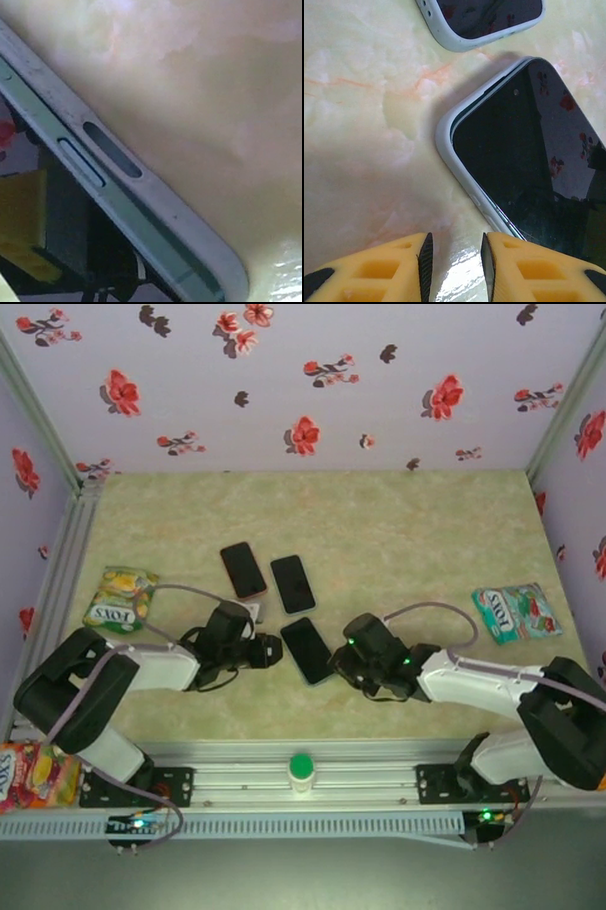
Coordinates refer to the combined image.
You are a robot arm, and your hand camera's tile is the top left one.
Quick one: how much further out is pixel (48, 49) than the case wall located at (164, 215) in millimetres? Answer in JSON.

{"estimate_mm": 22}

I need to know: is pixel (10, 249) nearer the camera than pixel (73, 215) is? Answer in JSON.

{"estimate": false}

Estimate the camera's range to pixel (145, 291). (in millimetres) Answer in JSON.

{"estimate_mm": 107}

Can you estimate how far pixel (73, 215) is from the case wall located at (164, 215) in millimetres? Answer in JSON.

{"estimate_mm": 24}

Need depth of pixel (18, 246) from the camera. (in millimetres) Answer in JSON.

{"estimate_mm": 142}

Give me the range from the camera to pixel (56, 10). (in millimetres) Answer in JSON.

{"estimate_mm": 129}

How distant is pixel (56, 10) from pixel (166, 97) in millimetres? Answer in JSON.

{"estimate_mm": 43}

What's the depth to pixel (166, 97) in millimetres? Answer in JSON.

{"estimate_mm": 115}

